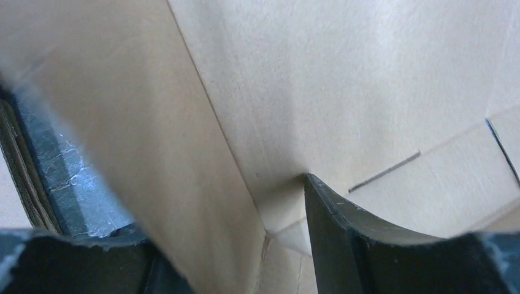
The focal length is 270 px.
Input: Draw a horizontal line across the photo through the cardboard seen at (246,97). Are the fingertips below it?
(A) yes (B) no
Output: A
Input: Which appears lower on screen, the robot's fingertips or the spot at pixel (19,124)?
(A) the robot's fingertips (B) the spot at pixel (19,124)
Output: A
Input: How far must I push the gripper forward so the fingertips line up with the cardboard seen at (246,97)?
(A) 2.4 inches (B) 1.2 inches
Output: A
